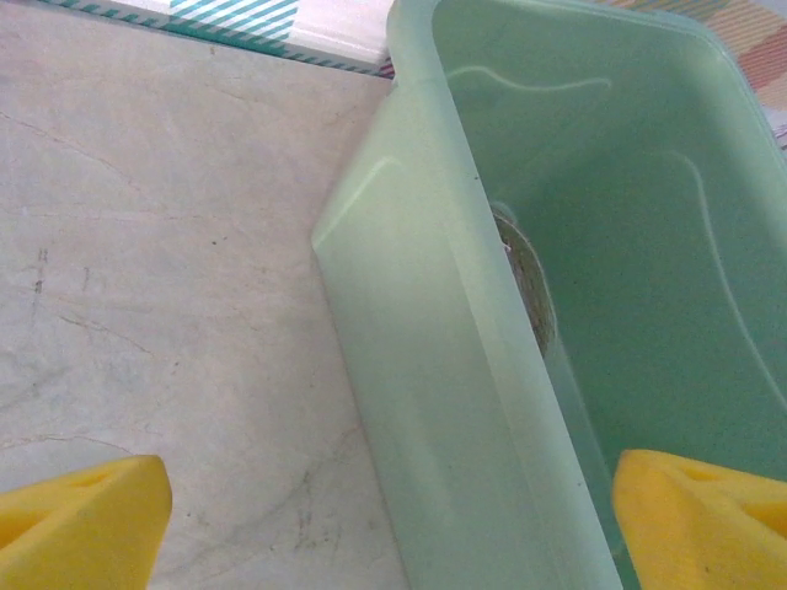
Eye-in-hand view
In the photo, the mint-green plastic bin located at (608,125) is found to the right of the gripper.
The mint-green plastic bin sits thirty-three centimetres from the camera.
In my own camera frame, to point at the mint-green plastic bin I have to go up.
